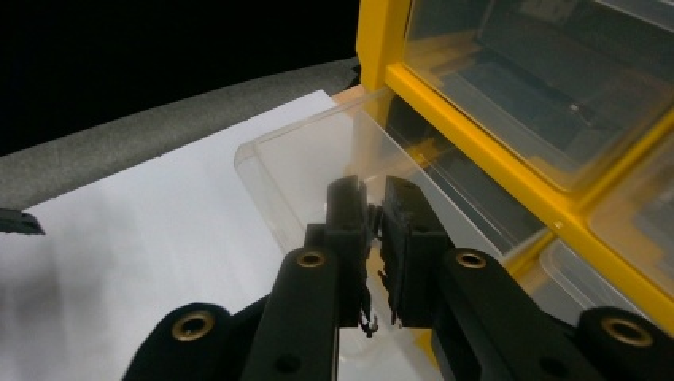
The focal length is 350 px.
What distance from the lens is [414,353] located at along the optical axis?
1.014ft

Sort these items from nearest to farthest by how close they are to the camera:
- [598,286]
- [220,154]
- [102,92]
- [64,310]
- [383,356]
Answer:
1. [598,286]
2. [383,356]
3. [64,310]
4. [220,154]
5. [102,92]

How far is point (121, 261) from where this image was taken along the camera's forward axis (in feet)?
1.207

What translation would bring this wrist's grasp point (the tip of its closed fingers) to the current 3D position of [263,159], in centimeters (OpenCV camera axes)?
(-4.8, -2.3, 7.5)

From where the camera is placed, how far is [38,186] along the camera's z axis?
1.143 m

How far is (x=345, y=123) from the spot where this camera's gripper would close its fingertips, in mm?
113

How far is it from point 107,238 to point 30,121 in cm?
107.1

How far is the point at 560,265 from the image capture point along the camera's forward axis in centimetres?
15.1

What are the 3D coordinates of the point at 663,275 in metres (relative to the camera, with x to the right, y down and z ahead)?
(0.112, 0.029, 0.118)

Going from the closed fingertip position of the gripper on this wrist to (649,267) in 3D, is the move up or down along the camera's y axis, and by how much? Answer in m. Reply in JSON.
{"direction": "down", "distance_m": 0.021}

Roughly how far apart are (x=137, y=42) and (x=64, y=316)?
3.352 ft

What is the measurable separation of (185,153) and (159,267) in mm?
163

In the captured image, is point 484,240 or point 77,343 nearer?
point 484,240

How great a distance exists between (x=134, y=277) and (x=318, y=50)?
1.271 meters

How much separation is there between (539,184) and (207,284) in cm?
31.5

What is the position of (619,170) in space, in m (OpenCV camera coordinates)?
(0.096, -0.007, 0.117)

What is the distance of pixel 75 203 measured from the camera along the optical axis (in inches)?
16.24

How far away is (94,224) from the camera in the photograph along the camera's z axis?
0.396 metres

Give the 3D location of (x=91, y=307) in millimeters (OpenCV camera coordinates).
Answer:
(-243, 116, 339)

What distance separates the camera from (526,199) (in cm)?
15.1

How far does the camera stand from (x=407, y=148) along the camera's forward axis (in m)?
0.274

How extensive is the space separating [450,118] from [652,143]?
8.2cm

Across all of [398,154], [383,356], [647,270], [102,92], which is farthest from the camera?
[102,92]

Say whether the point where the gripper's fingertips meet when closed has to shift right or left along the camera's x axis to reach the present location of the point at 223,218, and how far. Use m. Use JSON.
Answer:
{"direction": "left", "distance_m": 0.139}

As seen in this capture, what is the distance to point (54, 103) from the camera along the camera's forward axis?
1107 millimetres

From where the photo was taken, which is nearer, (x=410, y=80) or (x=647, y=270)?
(x=647, y=270)

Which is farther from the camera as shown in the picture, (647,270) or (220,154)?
(220,154)
